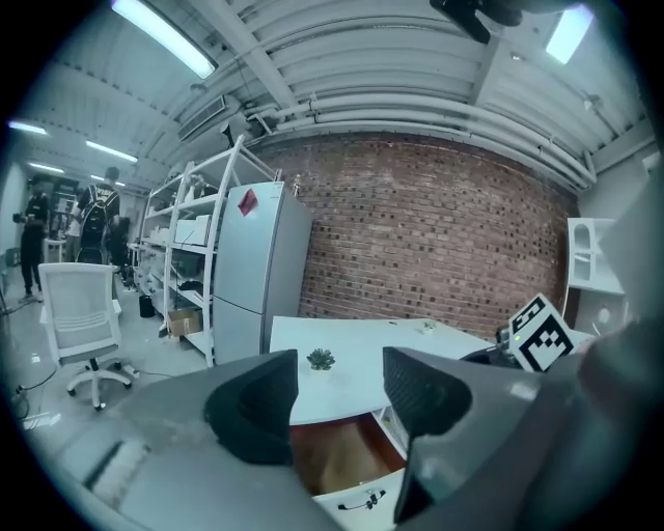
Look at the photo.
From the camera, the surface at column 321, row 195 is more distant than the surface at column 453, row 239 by 306 millimeters.
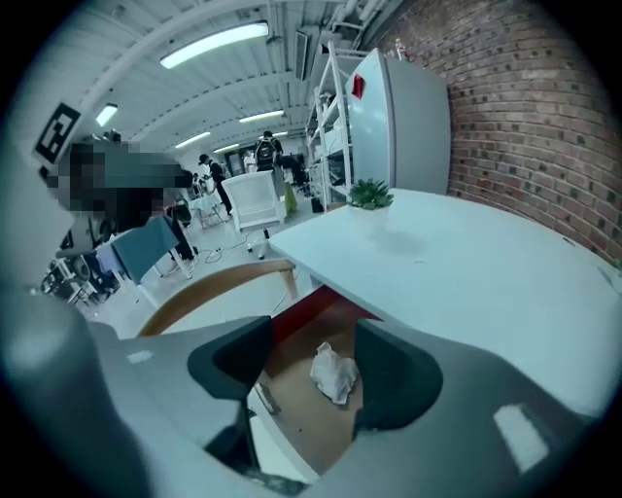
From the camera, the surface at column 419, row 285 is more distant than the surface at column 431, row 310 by 25 millimeters.
